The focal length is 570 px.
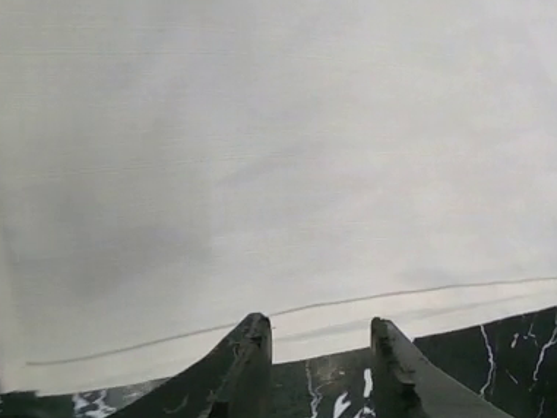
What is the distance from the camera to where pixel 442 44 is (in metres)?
0.255

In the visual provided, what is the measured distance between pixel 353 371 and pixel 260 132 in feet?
0.387

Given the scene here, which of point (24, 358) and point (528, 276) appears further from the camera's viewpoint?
point (528, 276)

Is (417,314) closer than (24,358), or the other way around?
(24,358)

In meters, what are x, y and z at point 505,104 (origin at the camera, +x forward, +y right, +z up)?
(0.277, 0.112, 0.052)

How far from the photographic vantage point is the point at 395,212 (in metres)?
0.256

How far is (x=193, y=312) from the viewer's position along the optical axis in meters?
0.221

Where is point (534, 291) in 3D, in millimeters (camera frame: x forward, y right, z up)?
(307, 144, -46)

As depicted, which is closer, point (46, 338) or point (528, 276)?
point (46, 338)

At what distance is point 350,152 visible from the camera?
24.2cm

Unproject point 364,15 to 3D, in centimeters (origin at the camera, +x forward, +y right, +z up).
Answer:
(23.6, 3.6, 7.9)

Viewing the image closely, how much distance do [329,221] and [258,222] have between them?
0.033 meters

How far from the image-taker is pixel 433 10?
25.1cm

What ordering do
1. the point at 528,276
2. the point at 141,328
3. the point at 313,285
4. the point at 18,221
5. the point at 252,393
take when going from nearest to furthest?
the point at 252,393, the point at 18,221, the point at 141,328, the point at 313,285, the point at 528,276

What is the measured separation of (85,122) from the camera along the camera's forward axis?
7.74 inches

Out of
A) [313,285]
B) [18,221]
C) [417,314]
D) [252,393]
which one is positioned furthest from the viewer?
[417,314]

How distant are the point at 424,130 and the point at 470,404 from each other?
0.189 metres

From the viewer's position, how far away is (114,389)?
21.2 centimetres

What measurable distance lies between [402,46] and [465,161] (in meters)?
0.064

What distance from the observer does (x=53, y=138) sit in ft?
0.634

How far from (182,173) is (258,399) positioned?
0.346ft

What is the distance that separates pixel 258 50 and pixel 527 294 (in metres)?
0.200

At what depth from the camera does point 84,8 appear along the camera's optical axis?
19.2 cm
